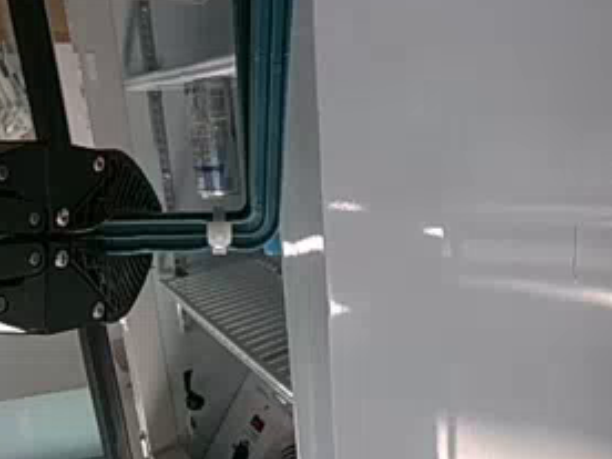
viewer distance to point <107, 457>: 0.732 m
viewer distance to point <579, 7>: 0.337 m
point <344, 249> observed depth: 0.252 m
camera range to point <134, 349>: 0.731 m
nearer to lens (point <395, 307> / point <562, 424>): Point <395, 307>
distance camera to point <522, 138>: 0.326 m
